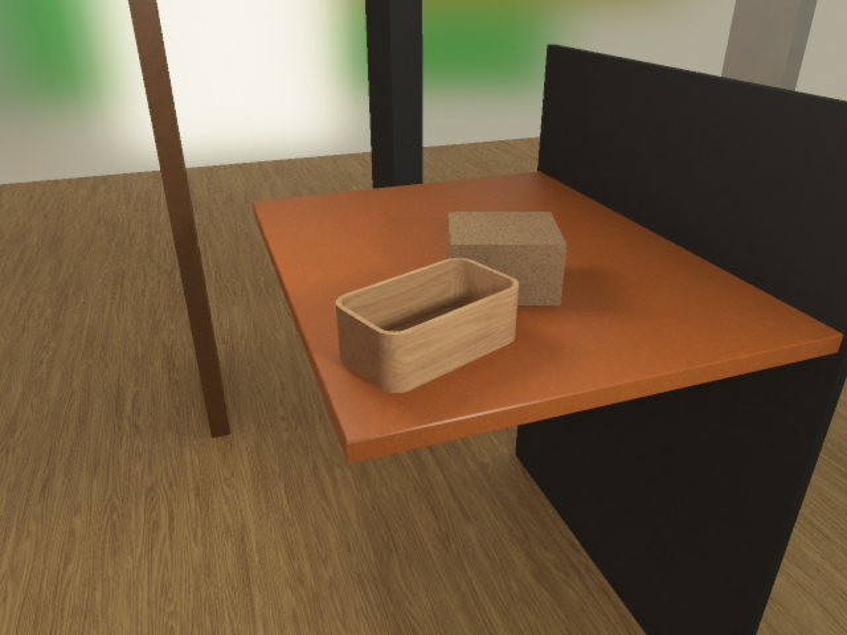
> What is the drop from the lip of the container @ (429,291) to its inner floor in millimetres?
about 72 mm
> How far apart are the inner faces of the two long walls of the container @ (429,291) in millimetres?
about 115 mm
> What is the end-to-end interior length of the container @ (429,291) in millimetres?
about 209 mm
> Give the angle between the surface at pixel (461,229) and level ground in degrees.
about 0 deg
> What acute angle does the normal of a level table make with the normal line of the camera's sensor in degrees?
about 62 deg
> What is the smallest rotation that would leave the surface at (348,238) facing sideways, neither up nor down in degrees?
about 90 deg
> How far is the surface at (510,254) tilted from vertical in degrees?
about 0 deg
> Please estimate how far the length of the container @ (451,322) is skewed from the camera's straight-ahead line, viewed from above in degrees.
about 50 deg
